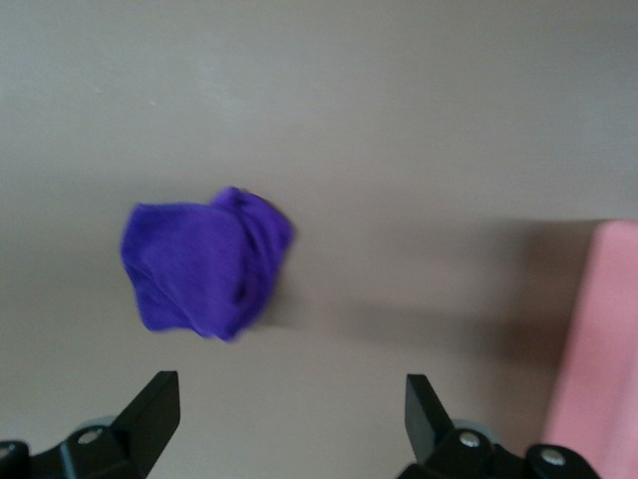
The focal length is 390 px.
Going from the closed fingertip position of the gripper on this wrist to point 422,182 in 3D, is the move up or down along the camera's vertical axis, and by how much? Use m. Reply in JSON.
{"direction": "up", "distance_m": 0.110}

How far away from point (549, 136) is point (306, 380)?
31.2cm

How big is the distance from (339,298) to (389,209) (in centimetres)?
9.7

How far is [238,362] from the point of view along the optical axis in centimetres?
39.8

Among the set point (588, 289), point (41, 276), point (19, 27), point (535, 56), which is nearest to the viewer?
point (535, 56)

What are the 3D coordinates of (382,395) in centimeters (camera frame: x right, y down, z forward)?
(6.0, 15.3, 38.1)

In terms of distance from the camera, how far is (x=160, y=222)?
0.355 m

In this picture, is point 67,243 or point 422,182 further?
point 67,243

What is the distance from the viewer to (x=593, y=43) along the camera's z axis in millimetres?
289

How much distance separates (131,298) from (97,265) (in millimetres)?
49

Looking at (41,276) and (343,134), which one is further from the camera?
(41,276)

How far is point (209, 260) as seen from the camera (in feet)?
1.041

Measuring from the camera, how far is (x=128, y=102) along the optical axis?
1.165 ft

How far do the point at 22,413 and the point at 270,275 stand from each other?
37.4 cm

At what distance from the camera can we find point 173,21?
1.092 feet

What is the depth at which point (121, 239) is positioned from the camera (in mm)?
388

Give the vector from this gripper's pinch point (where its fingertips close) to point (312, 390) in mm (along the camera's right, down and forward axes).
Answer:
(2, 92, 228)

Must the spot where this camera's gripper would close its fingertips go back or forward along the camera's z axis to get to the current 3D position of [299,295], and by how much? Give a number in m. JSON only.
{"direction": "forward", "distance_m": 0.208}

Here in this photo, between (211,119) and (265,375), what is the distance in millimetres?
257

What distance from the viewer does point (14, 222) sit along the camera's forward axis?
402 mm

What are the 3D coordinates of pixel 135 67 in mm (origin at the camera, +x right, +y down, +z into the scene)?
(-169, -158, 347)

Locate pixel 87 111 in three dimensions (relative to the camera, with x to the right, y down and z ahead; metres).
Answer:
(-0.223, -0.123, 0.363)

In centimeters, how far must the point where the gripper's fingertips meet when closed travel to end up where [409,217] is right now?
21.2

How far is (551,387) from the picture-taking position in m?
0.352

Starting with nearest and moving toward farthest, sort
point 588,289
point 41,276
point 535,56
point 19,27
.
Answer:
1. point 535,56
2. point 588,289
3. point 19,27
4. point 41,276

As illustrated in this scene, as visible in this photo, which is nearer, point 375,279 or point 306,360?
point 375,279
